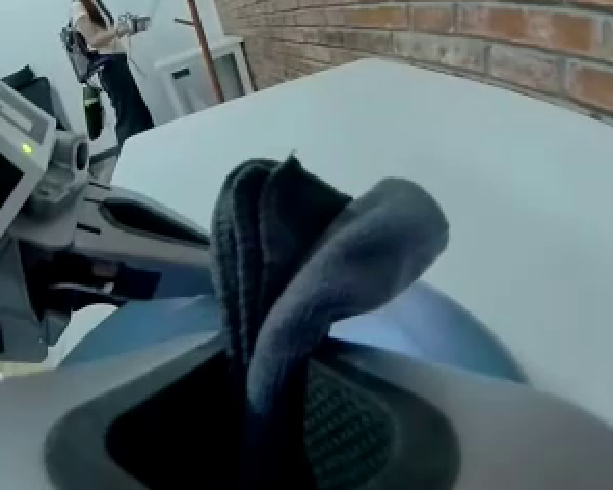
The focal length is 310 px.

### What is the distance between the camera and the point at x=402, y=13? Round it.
51 cm

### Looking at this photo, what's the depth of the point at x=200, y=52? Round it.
165 cm

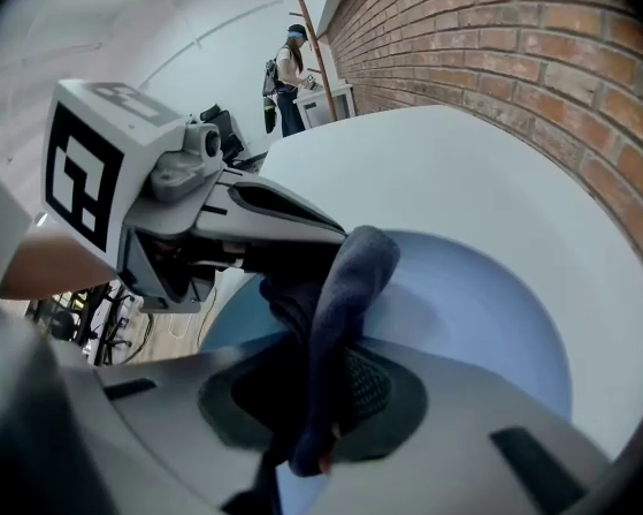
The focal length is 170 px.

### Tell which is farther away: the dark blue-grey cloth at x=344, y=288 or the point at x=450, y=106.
the point at x=450, y=106

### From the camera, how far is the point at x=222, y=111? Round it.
183 cm

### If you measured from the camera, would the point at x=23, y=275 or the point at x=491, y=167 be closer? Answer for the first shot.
the point at x=23, y=275

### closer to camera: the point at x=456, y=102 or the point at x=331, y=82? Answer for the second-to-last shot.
the point at x=456, y=102

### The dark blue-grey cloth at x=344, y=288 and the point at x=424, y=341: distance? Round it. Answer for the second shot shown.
9 cm

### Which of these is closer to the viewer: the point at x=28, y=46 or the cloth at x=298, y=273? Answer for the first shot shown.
the cloth at x=298, y=273

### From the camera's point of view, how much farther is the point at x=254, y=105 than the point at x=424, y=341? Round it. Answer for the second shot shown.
175 cm

